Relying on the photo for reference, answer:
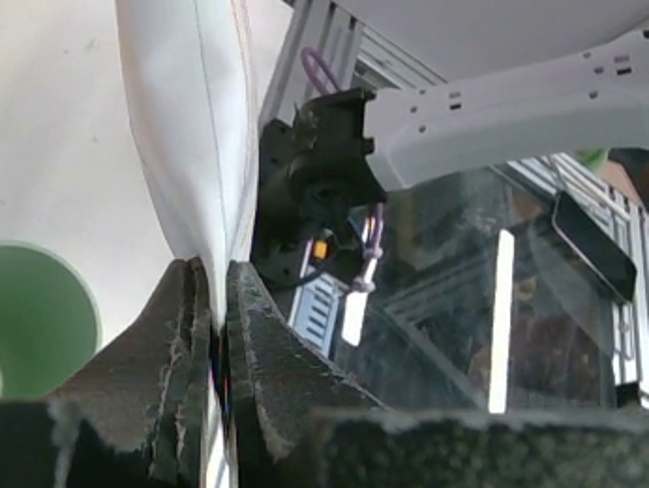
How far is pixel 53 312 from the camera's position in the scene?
1.222 feet

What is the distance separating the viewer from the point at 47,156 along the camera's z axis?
21.15 inches

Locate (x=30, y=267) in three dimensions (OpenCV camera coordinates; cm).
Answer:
(-14.7, 1.2, 35.5)

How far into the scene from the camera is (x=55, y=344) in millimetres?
379

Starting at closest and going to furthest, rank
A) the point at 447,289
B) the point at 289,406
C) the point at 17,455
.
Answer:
the point at 17,455, the point at 289,406, the point at 447,289

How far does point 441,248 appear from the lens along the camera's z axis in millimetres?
776

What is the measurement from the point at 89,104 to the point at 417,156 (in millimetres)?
266

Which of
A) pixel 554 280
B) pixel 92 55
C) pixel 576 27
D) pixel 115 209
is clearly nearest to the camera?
pixel 115 209

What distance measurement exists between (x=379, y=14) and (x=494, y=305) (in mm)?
342

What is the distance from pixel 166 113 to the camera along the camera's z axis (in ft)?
0.480

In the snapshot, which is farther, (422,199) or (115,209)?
(422,199)

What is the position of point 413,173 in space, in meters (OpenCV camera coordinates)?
(0.062, -0.051, 0.539)

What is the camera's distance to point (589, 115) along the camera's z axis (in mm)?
479

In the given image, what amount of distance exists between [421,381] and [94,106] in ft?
1.233

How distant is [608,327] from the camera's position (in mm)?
899

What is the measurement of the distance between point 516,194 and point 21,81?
57.8 cm

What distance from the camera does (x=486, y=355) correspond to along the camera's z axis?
0.755 m

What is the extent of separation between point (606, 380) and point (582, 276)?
120mm

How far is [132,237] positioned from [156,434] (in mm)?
513

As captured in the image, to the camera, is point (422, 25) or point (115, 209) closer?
point (115, 209)

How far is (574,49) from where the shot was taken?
32.57 inches

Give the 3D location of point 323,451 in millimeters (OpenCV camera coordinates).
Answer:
(0, 10, 35)

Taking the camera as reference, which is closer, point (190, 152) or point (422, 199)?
point (190, 152)
